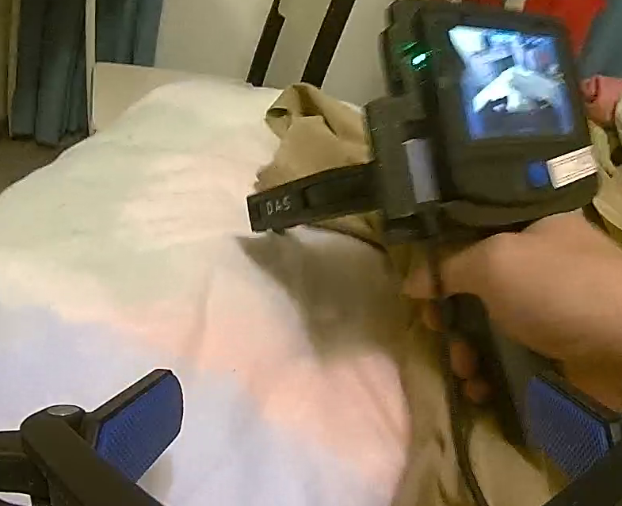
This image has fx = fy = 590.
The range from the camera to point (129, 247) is 13.4 inches.
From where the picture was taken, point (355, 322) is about 13.2 inches away.
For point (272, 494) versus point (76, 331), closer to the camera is point (272, 494).
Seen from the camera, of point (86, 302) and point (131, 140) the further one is point (131, 140).
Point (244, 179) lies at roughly 17.4 inches from the camera.
